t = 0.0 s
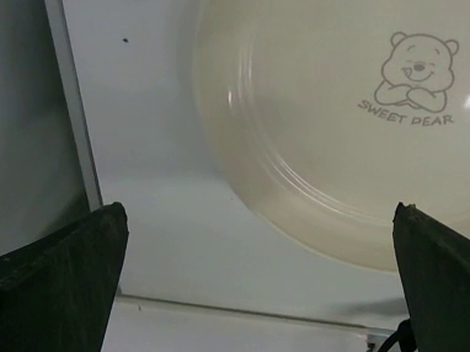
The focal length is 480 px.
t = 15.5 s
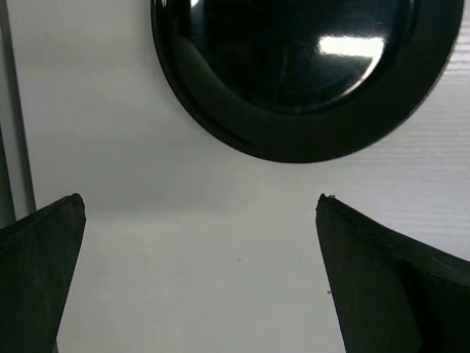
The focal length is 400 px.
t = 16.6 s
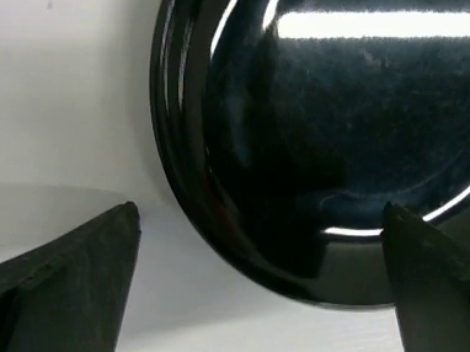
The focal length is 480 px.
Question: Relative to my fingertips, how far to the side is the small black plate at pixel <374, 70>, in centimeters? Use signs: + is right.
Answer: +3.6

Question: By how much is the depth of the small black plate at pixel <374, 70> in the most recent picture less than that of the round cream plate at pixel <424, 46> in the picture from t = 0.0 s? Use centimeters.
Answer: 6.6

